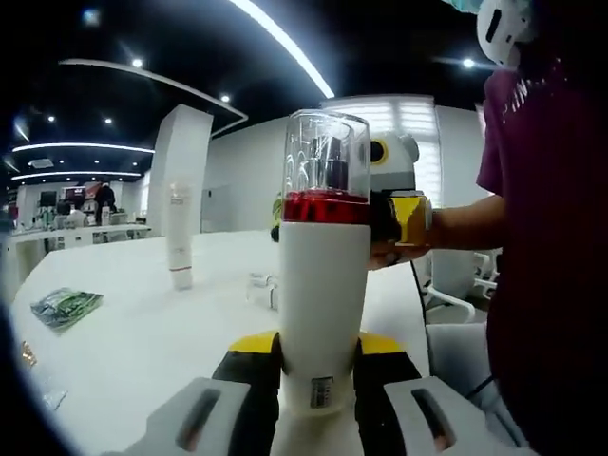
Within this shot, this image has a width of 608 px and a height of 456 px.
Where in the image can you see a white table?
(142, 332)

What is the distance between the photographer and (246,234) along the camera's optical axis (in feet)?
3.941

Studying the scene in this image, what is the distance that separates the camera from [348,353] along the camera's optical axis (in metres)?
0.084

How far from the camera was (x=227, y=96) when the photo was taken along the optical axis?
225.8cm

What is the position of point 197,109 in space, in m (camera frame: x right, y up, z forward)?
(-1.765, 2.004, 2.201)

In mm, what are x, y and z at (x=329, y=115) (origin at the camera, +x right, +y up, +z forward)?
(7, 56, 77)

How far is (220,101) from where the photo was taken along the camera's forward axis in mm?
2265

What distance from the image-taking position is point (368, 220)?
0.084m

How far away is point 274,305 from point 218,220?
344.1cm

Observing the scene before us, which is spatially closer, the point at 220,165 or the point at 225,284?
the point at 225,284

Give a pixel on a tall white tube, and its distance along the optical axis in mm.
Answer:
(179, 237), 262 mm

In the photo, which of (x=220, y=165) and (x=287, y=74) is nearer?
(x=287, y=74)

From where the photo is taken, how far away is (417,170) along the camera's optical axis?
2.160m

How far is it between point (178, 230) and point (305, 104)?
3.225 m

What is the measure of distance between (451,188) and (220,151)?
3.935m

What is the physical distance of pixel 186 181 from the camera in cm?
26.6

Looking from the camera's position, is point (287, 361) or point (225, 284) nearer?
point (287, 361)

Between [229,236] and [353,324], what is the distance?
1097 millimetres

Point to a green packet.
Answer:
(62, 306)

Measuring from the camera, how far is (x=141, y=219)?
3.277 meters
